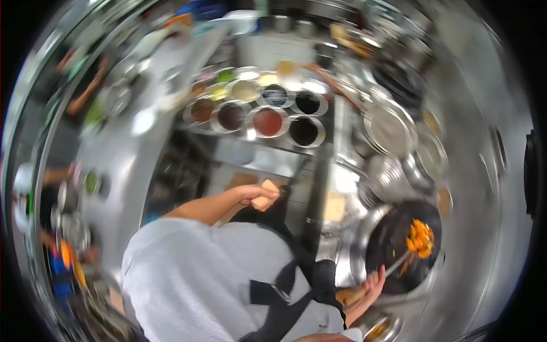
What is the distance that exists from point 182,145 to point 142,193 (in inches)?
16.33

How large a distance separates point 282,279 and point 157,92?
3.363ft

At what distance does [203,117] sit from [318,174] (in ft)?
2.662

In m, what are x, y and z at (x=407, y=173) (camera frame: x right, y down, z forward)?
(0.788, 0.002, 0.777)

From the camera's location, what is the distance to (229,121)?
0.726 metres

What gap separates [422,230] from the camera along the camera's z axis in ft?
1.661

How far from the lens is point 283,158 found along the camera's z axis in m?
1.291

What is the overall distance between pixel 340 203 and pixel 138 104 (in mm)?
1202

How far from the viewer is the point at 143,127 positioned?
714mm

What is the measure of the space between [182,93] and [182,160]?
46.7 cm

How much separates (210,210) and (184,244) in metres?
0.309

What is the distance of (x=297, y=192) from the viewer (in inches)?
60.45

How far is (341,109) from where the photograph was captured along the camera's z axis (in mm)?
863

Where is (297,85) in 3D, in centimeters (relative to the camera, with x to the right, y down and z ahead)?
(14.1, -45.9, 83.0)

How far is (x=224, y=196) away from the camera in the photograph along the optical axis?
507 millimetres

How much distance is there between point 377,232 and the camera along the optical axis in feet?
2.093

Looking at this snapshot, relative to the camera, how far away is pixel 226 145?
3.519 feet

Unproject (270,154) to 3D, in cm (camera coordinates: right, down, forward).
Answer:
(-0.1, -12.9, 119.3)
